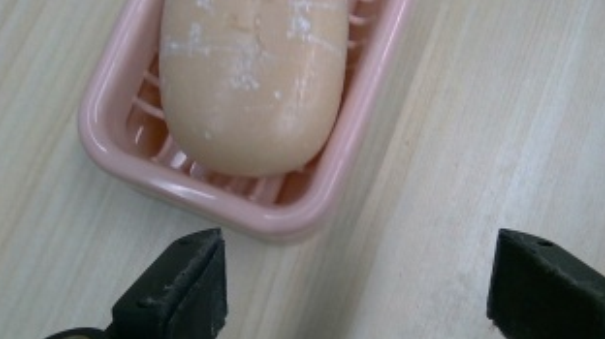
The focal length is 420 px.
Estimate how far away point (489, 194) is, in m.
0.165
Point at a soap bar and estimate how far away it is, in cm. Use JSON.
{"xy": [251, 51], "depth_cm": 12.0}
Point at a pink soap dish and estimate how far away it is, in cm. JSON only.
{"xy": [274, 206], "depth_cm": 13.0}
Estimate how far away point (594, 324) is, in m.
0.067
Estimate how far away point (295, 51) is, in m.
0.121
